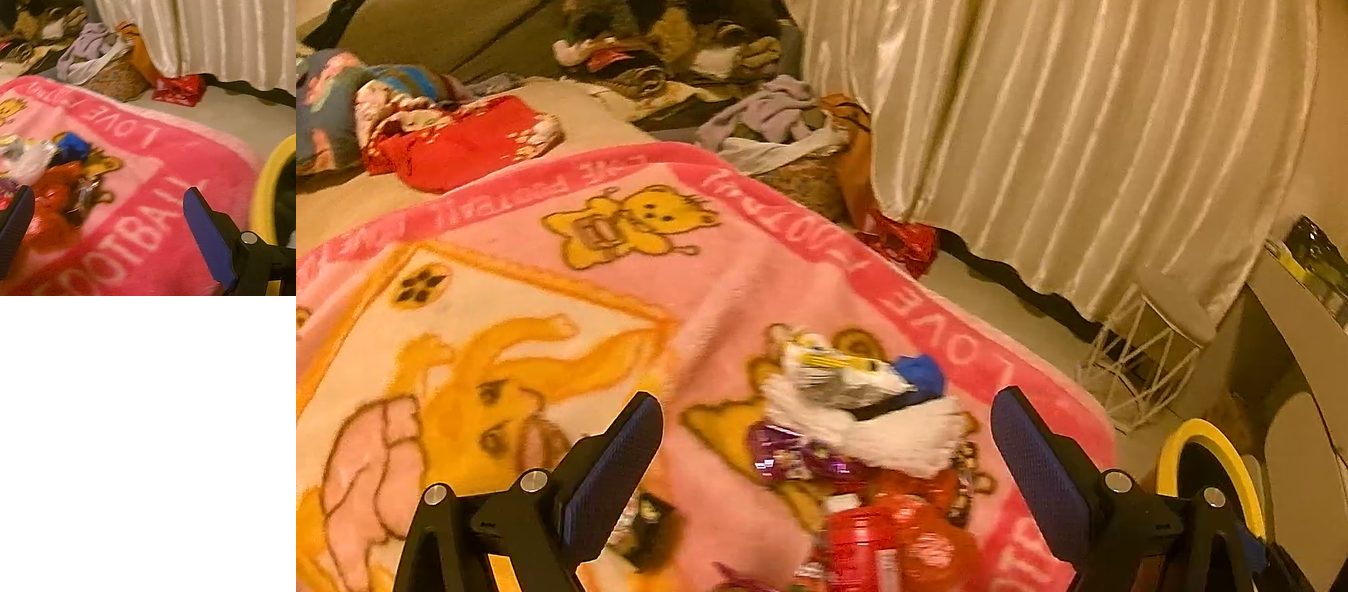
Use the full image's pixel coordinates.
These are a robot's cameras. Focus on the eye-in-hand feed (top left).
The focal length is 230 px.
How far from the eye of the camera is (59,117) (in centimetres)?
42.7

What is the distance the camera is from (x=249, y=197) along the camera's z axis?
28.5 cm

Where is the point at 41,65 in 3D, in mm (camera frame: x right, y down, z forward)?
(-783, -618, 1520)

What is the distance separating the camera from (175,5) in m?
1.22

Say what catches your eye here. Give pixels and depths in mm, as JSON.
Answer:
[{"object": "yellow-rimmed bin", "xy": [280, 154], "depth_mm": 236}, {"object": "red bag", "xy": [180, 87], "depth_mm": 1454}, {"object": "woven laundry basket", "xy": [118, 78], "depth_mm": 1429}]

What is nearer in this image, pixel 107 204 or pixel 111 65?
pixel 107 204

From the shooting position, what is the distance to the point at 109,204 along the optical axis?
0.28 meters

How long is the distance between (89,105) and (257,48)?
1101 mm

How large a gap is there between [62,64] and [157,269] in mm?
1511

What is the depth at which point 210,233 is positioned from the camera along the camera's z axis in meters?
0.09

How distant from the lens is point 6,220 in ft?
0.26

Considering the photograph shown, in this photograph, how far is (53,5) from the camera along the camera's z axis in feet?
4.61

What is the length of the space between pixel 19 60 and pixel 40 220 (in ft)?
5.16

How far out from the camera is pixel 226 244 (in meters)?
0.08

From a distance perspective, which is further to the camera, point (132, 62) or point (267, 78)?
point (132, 62)

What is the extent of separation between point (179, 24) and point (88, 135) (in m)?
1.21

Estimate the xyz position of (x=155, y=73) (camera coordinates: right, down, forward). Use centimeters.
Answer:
(6.2, -49.4, 149.9)

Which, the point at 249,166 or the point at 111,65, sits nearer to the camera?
the point at 249,166
